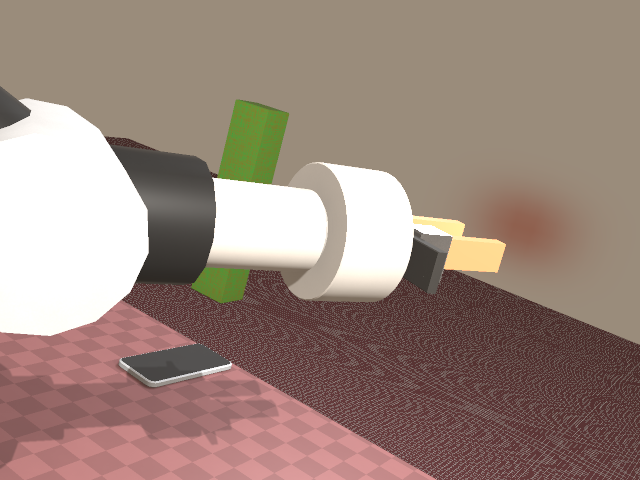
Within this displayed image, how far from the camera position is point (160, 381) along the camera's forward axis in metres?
0.889

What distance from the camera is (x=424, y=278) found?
377mm

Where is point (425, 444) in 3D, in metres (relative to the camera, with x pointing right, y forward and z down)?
(0.361, 2.547, 0.699)

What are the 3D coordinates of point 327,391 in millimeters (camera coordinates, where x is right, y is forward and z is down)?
(28, 2751, 559)

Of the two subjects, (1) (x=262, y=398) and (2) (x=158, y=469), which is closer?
(2) (x=158, y=469)

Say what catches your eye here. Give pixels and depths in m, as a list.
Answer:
- phone (174,364): 0.940 m

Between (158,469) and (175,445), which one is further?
(175,445)

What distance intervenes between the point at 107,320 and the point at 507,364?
2.859 meters

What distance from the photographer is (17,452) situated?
69.4 centimetres

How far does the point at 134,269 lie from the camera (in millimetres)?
302

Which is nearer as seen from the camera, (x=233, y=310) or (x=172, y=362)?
(x=172, y=362)

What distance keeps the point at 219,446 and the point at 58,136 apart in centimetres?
58.1

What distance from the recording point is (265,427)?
2.833ft

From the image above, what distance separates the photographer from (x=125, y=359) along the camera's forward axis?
91.8cm

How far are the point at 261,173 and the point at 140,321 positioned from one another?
2.229 meters

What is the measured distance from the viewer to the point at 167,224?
1.057 feet

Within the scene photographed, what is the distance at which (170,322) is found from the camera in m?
2.987

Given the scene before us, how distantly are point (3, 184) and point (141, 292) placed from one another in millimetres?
3032
